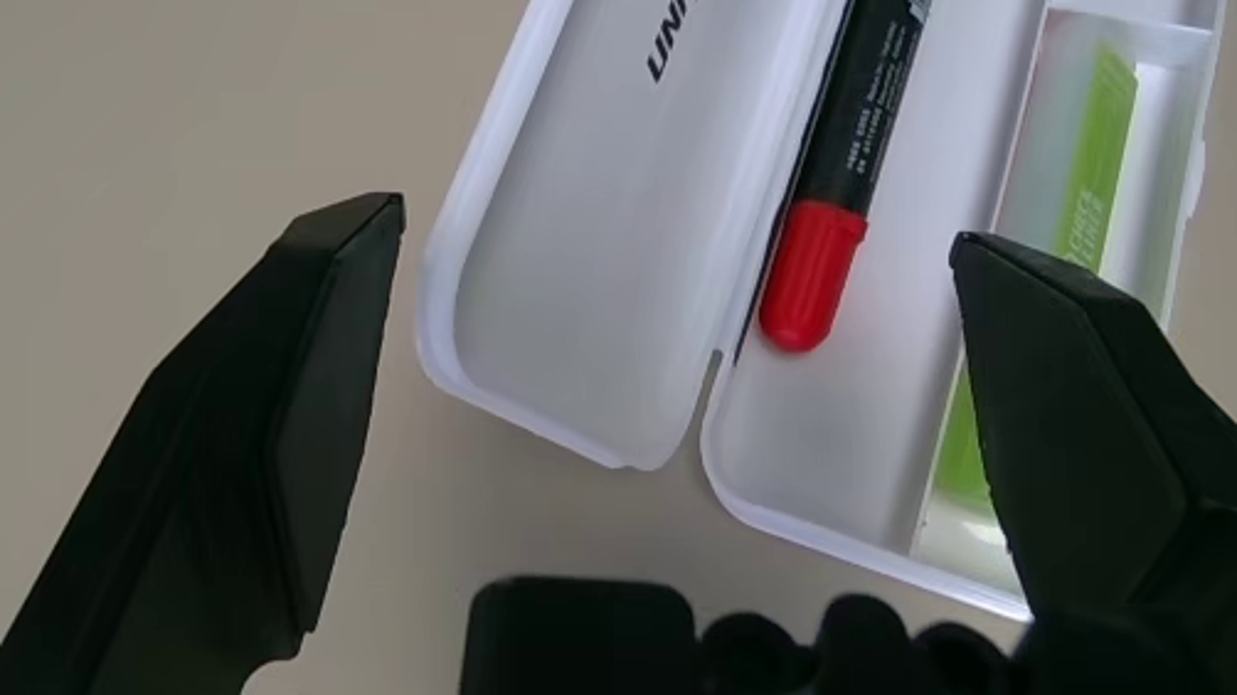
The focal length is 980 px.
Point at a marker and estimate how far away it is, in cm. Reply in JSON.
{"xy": [856, 124], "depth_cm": 23.0}
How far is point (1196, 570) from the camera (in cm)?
7.6
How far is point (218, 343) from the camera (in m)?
0.088
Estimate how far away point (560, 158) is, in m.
0.179
